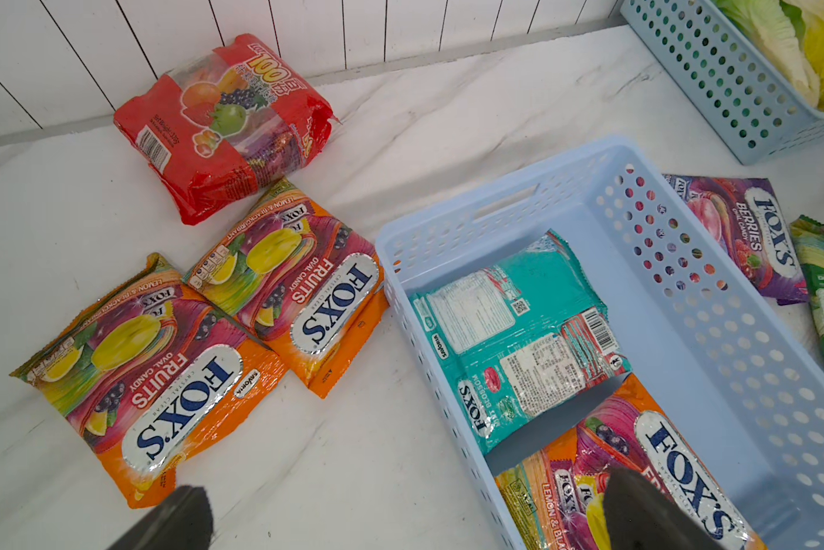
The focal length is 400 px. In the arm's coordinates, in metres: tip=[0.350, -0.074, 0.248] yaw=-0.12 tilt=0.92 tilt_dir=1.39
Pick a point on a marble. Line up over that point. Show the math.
Marble: at (355, 535)
Spot straight below the gripper: (356, 482)
Gap right in the image ≈ 0.000 m
Gap up in the image ≈ -0.032 m
Image right, in the arm's axes = (cos(yaw), sin(yaw)) = (cos(-0.12), sin(-0.12)) = (0.993, -0.120)
Image up, in the arm's axes = (-sin(yaw), cos(yaw)) = (0.120, 0.993)
Move = gap right × image right + gap up × image up = 0.000 × (0.993, -0.120) + (-0.032) × (0.120, 0.993) = (-0.004, -0.032) m
New position = tip + move = (0.350, -0.074) + (-0.004, -0.032) = (0.346, -0.106) m
Length of the move = √((-0.004)² + (-0.032)²) = 0.032 m
Lined up before moving (within 0.02 m)? 0.032 ≥ 0.02, so no
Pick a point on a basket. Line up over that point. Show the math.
Basket: at (820, 491)
Spot straight below the gripper: (356, 482)
Gap right in the image ≈ 0.341 m
Gap up in the image ≈ -0.006 m
Image right, in the arm's axes = (cos(yaw), sin(yaw)) = (cos(-0.12), sin(-0.12)) = (0.993, -0.120)
Image up, in the arm's axes = (-sin(yaw), cos(yaw)) = (0.120, 0.993)
Move = gap right × image right + gap up × image up = 0.341 × (0.993, -0.120) + (-0.006) × (0.120, 0.993) = (0.338, -0.047) m
New position = tip + move = (0.350, -0.074) + (0.338, -0.047) = (0.688, -0.121) m
Length of the move = √(0.338² + (-0.047)²) = 0.341 m
Lined up before moving (within 0.02 m)? 0.341 ≥ 0.02, so no
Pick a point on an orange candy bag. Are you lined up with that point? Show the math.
Orange candy bag: at (151, 374)
Spot straight below the gripper: (356, 482)
Gap right in the image ≈ -0.156 m
Gap up in the image ≈ 0.069 m
Image right, in the arm's axes = (cos(yaw), sin(yaw)) = (cos(-0.12), sin(-0.12)) = (0.993, -0.120)
Image up, in the arm's axes = (-sin(yaw), cos(yaw)) = (0.120, 0.993)
Move = gap right × image right + gap up × image up = -0.156 × (0.993, -0.120) + 0.069 × (0.120, 0.993) = (-0.147, 0.087) m
New position = tip + move = (0.350, -0.074) + (-0.147, 0.087) = (0.203, 0.013) m
Length of the move = √((-0.147)² + 0.087²) = 0.171 m
Lined up (within 0.02 m)? 0.171 ≥ 0.02, so no
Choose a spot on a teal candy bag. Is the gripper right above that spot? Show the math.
Teal candy bag: at (515, 325)
Spot straight below the gripper: (356, 482)
Gap right in the image ≈ 0.125 m
Gap up in the image ≈ 0.109 m
Image right, in the arm's axes = (cos(yaw), sin(yaw)) = (cos(-0.12), sin(-0.12)) = (0.993, -0.120)
Image up, in the arm's axes = (-sin(yaw), cos(yaw)) = (0.120, 0.993)
Move = gap right × image right + gap up × image up = 0.125 × (0.993, -0.120) + 0.109 × (0.120, 0.993) = (0.137, 0.093) m
New position = tip + move = (0.350, -0.074) + (0.137, 0.093) = (0.487, 0.019) m
Length of the move = √(0.137² + 0.093²) = 0.166 m
Lined up (within 0.02 m)? 0.166 ≥ 0.02, so no
